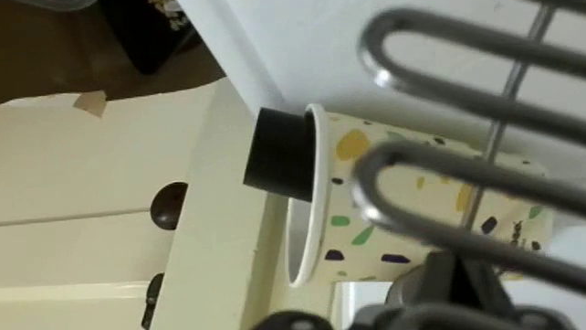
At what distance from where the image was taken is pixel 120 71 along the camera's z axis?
1.895 feet

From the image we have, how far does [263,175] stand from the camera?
30.4cm

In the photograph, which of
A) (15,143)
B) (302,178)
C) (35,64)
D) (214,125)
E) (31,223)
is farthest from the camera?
(15,143)

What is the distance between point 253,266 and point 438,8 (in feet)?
1.113

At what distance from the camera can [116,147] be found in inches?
35.04

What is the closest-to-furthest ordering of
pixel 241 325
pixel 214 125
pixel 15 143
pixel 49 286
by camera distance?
pixel 241 325 < pixel 214 125 < pixel 49 286 < pixel 15 143

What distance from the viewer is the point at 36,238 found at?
34.05 inches

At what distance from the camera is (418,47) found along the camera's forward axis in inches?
10.72

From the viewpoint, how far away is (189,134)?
2.760 ft

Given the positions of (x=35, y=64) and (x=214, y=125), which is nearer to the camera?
(x=35, y=64)

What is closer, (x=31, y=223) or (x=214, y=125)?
(x=214, y=125)

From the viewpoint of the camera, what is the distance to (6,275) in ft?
2.797

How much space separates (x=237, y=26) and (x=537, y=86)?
128 millimetres

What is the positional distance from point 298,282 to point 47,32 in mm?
398

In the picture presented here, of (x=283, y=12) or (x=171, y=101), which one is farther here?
(x=171, y=101)

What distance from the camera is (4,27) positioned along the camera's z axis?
555mm

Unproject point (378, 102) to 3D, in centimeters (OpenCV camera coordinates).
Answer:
(3.9, -2.8, 30.8)

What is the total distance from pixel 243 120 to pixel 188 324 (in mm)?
205

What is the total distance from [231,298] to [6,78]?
245mm

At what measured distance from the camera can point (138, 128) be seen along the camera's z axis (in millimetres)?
893

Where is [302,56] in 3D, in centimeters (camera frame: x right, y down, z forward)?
(0.4, -4.6, 29.1)

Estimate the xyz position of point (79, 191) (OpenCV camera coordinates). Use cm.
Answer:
(-27.4, 3.5, 87.6)

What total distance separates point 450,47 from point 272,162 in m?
0.091
